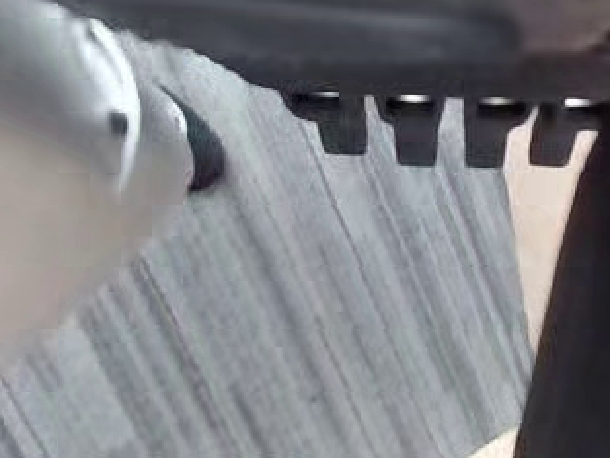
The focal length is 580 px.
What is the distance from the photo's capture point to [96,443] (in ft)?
2.043

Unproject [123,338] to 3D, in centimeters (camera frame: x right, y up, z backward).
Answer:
(-16.1, -10.1, -60.8)

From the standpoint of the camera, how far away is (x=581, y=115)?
0.285 ft

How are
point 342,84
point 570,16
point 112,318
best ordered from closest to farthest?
1. point 570,16
2. point 342,84
3. point 112,318

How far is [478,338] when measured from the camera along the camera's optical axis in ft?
2.167

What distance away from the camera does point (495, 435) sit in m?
0.688

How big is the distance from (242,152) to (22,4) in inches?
17.40

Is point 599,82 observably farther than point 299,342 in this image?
No

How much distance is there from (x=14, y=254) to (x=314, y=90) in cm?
10.0

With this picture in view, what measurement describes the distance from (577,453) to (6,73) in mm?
138

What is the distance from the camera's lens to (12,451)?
614 mm

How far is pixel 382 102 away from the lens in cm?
10.1

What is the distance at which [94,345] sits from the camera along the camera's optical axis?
0.605 m

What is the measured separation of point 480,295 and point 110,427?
1.284 feet

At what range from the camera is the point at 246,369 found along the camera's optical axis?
0.628 m

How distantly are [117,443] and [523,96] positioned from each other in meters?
0.625

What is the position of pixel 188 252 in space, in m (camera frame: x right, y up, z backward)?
(-0.106, -0.022, -0.600)

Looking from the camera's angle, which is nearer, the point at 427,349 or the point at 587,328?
the point at 587,328

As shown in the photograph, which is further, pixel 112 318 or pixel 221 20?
pixel 112 318

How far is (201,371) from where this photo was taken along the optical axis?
623mm

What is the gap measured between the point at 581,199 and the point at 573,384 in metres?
0.020

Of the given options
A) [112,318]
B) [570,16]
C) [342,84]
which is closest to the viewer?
[570,16]

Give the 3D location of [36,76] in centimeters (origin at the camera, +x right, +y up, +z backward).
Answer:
(-5.9, 3.5, -15.2)
